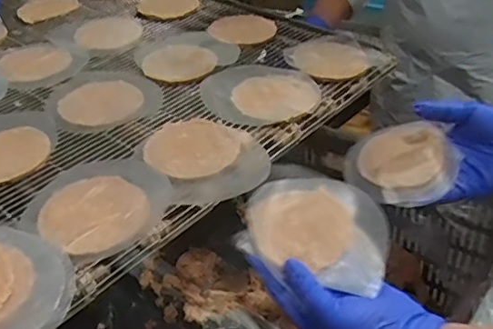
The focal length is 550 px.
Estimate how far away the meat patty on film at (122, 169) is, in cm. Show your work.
Edges: (140, 160), (75, 264)
Real size ~ 10.2 cm
Apparent size = sqrt((140 - 75)**2 + (264 - 160)**2) = 123 px
Distance from the camera = focal length * real size / apparent size = 550 * 10.2 / 123 = 45.6 cm
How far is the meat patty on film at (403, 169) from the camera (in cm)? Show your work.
Edges: (344, 161), (460, 161)
Real size ~ 12.2 cm
Apparent size = 460 - 344 = 116 px
Distance from the camera = focal length * real size / apparent size = 550 * 12.2 / 116 = 57.8 cm
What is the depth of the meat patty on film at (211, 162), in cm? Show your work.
Edges: (135, 153), (268, 154)
Real size ~ 12.2 cm
Apparent size = sqrt((268 - 135)**2 + (154 - 153)**2) = 133 px
Distance from the camera = focal length * real size / apparent size = 550 * 12.2 / 133 = 50.5 cm
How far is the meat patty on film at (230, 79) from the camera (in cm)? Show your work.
Edges: (200, 94), (321, 94)
Real size ~ 12.8 cm
Apparent size = 321 - 200 = 121 px
Distance from the camera = focal length * real size / apparent size = 550 * 12.8 / 121 = 58.2 cm
